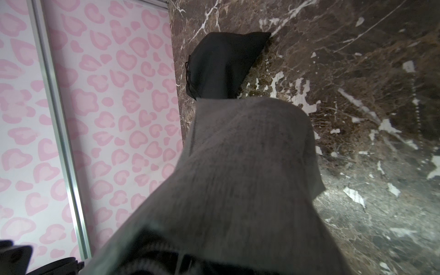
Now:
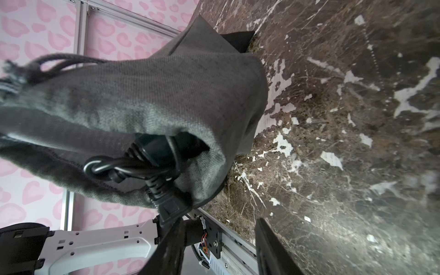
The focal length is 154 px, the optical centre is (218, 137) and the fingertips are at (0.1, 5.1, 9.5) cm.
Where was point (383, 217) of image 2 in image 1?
[398, 253]
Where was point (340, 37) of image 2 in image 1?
[381, 78]
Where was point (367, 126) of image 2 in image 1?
[396, 178]
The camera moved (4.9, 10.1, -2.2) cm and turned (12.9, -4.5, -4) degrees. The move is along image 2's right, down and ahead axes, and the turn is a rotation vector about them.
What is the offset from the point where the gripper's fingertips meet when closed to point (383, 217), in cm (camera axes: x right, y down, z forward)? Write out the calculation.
Match in image 1: (398, 253)
Lens distortion: small
Corrected for the turn = (398, 253) rotated by (-12.9, 4.5, 4) degrees = (474, 361)
Parallax in y = 361 - 217 = 144 px
Pixels from centre = 361 - 137 = 224 px
Depth = (focal length * move down - pixels from centre * move ahead) / parallax = (154 * 10.1 - 224 * (-2.2)) / 144 = (1555.4 - (-492.8)) / 144 = 2048.2 / 144 = 14.2 cm
Right of the camera: about 15.3 cm
Down from the camera: about 6.8 cm
Offset = (right, down, depth) - fingertips = (15.3, 6.8, 14.2) - (0.1, 5.1, 9.5) = (15.2, 1.7, 4.7) cm
Between the fingers? no
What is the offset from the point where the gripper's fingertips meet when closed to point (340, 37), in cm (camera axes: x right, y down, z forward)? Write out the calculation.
Match in image 1: (381, 78)
Lens distortion: small
Corrected for the turn = (381, 78) rotated by (-12.9, 4.5, 4) degrees = (402, 124)
Parallax in y = 124 - 37 = 87 px
Pixels from centre = 124 - 137 = -13 px
Depth = (focal length * move down - pixels from centre * move ahead) / parallax = (154 * 10.1 - (-13) * (-2.2)) / 87 = (1555.4 - 28.6) / 87 = 1526.8 / 87 = 17.5 cm
Right of the camera: about 13.8 cm
Down from the camera: about -10.7 cm
Offset = (right, down, depth) - fingertips = (13.8, -10.7, 17.5) - (0.1, 5.1, 9.5) = (13.7, -15.8, 8.0) cm
Between the fingers? no
